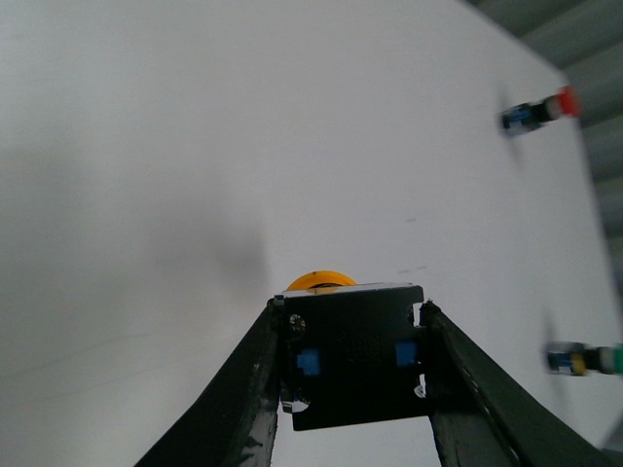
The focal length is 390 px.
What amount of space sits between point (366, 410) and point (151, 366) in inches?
4.97

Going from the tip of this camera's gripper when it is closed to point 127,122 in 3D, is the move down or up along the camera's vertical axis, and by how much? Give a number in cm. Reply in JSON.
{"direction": "up", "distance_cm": 8.0}

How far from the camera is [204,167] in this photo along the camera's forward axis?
0.22 meters

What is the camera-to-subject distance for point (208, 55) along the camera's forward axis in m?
0.24

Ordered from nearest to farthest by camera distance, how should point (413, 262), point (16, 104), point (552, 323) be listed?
point (16, 104) → point (413, 262) → point (552, 323)

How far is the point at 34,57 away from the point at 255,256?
14.0cm

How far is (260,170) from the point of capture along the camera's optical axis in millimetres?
243

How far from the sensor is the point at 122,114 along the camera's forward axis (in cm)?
19.3

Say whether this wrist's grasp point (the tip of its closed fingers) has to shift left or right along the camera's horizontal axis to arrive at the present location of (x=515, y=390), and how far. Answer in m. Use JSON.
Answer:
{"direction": "right", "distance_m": 0.028}

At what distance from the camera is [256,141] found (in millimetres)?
247

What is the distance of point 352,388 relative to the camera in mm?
86

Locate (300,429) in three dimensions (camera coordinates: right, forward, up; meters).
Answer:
(-0.002, 0.084, -0.041)

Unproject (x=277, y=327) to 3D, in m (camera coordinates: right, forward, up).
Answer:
(-0.007, 0.086, -0.019)

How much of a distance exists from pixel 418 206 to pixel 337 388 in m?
0.29

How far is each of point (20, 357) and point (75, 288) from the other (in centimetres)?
3.1

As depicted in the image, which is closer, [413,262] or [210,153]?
[210,153]

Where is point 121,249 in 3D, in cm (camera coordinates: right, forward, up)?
(-8.8, 17.9, -0.5)

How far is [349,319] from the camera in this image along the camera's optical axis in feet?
0.29

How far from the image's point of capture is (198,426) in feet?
0.20

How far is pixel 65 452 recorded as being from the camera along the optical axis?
0.15 m

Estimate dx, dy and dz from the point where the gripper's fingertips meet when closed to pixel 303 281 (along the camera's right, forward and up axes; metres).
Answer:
(-0.011, 0.027, 0.007)

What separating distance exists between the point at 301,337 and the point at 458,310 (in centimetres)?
30.6

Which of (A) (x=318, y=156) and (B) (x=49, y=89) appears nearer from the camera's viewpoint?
(B) (x=49, y=89)

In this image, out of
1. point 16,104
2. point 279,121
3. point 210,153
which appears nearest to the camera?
point 16,104

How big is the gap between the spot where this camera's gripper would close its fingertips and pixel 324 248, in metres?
0.16

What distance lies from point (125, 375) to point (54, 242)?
0.06m

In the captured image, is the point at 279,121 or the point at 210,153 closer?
the point at 210,153
